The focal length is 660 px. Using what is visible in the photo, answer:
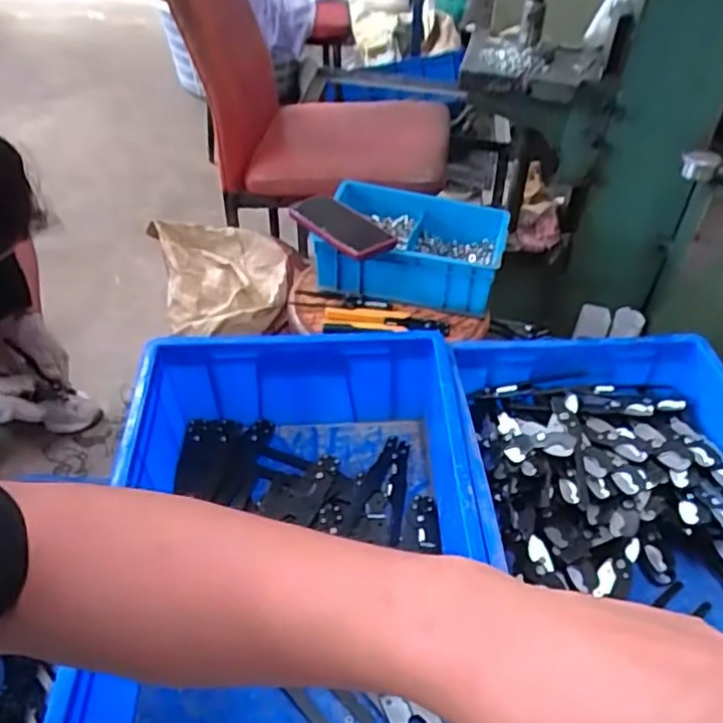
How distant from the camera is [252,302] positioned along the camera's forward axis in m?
1.312

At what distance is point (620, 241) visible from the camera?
4.210ft

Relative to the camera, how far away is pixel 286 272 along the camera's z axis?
1.347 meters

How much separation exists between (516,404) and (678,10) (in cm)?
61.3

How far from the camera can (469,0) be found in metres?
2.528

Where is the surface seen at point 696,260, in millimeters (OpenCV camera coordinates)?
(616, -183, 1184)

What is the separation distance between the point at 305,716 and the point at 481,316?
0.624 metres

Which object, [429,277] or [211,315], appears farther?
[211,315]

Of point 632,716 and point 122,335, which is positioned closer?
point 632,716

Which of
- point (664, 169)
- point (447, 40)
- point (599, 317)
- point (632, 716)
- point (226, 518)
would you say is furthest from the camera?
point (447, 40)

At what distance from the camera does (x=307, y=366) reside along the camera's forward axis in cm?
83.3

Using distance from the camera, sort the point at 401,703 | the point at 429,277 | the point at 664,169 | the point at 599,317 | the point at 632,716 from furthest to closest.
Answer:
the point at 599,317 → the point at 664,169 → the point at 429,277 → the point at 401,703 → the point at 632,716

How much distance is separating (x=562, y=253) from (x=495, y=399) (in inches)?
26.14

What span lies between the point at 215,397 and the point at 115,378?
85.4 cm

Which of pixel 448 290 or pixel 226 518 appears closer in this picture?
pixel 226 518

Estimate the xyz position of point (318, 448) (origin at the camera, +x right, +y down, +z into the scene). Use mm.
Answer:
(-55, 117, 867)

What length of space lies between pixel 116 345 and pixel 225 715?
123.8cm

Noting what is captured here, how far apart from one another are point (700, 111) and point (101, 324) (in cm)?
140.7

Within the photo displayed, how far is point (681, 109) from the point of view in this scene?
107.0cm

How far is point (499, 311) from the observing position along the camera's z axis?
1.457 meters

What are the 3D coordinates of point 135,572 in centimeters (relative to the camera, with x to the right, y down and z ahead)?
(-9.2, 8.7, 26.9)

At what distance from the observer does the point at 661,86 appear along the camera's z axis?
41.58 inches

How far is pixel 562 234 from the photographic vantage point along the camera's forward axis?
137.0 cm
